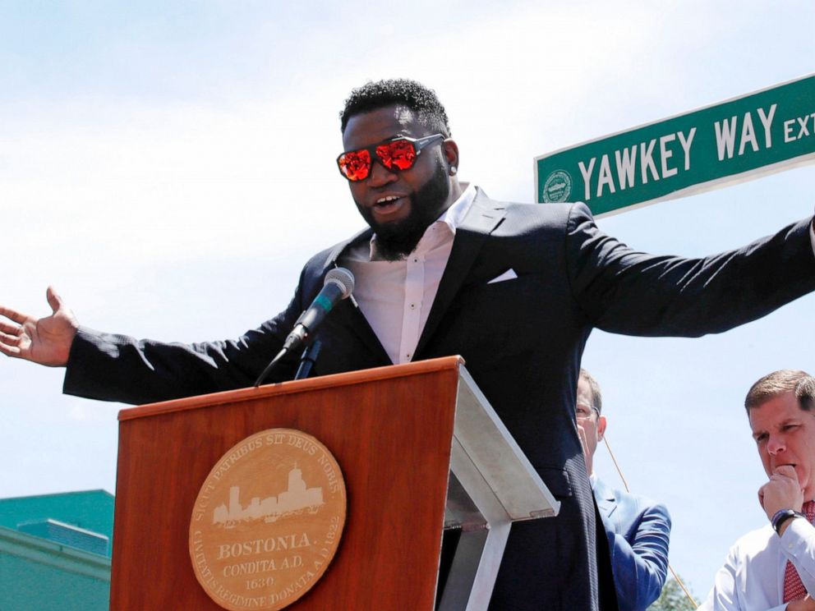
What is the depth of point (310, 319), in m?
2.904
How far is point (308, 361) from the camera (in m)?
2.791
